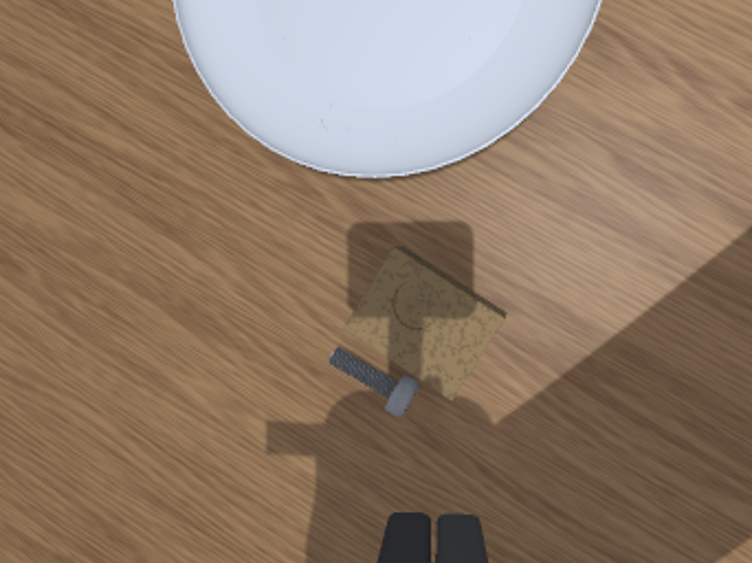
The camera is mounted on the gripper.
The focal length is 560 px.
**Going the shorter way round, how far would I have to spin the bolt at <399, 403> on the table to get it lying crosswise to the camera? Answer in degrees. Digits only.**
28

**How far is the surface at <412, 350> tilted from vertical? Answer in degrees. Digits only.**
90

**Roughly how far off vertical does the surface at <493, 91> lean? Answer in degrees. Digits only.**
75

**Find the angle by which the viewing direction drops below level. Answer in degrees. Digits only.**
74

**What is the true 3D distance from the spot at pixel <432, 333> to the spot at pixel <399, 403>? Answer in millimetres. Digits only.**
45

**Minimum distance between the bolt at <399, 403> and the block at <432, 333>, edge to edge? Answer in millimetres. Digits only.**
7

